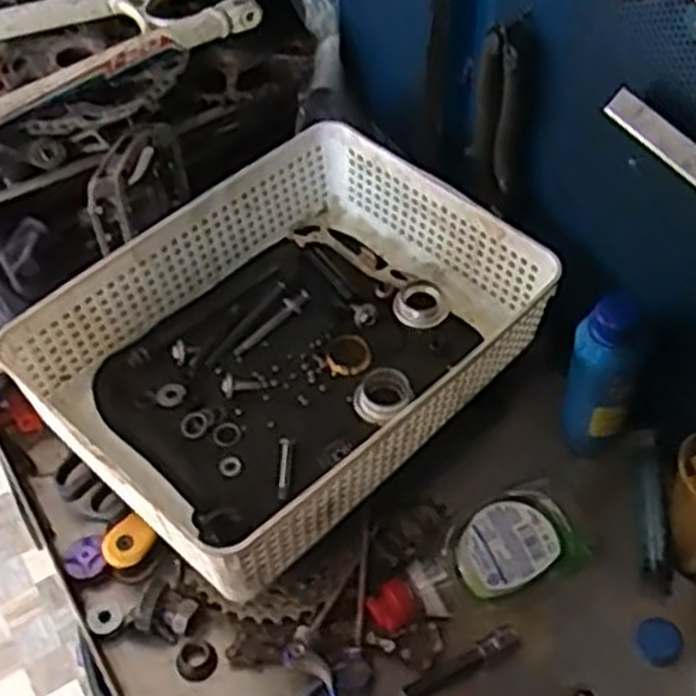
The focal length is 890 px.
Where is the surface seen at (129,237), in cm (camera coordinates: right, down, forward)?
(-16.1, -8.1, 67.2)

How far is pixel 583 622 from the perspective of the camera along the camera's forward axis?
0.598 metres

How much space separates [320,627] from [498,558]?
0.125m

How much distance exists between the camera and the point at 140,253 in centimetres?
66.1

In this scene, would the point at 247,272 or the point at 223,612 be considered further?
the point at 247,272

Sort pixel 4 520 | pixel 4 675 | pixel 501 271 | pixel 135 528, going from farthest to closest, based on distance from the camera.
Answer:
pixel 4 520 → pixel 4 675 → pixel 501 271 → pixel 135 528

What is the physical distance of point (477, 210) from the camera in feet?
2.192

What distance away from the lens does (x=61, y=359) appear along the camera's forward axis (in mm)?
659

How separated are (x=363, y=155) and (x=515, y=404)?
0.234 m

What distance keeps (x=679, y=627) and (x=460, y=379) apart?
223 millimetres

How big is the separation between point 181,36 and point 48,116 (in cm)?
13.1

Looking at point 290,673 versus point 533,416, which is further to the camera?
point 533,416

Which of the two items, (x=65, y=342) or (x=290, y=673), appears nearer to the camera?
(x=290, y=673)

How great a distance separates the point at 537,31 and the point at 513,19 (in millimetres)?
18

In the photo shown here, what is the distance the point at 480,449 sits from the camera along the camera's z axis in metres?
0.691

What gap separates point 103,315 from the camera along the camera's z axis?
0.670 m

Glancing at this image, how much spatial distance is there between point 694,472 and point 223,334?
35.8 cm

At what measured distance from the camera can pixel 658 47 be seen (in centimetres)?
49.8

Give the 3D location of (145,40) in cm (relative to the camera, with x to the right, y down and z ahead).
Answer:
(-17.0, -25.9, 76.9)

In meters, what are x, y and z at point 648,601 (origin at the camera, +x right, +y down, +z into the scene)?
(0.206, 0.174, 0.598)

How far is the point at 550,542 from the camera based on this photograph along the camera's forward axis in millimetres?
589

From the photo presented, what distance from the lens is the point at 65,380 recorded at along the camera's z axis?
66.7 centimetres

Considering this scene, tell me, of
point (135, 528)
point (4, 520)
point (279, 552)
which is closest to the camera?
point (279, 552)
